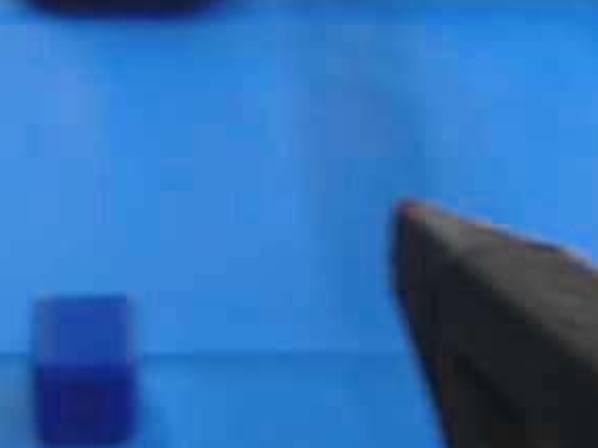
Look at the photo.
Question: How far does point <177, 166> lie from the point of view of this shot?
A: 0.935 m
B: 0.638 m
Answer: B

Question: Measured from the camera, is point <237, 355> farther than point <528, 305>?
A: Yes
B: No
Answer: A

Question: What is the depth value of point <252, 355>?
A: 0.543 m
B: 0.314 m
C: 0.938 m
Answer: A

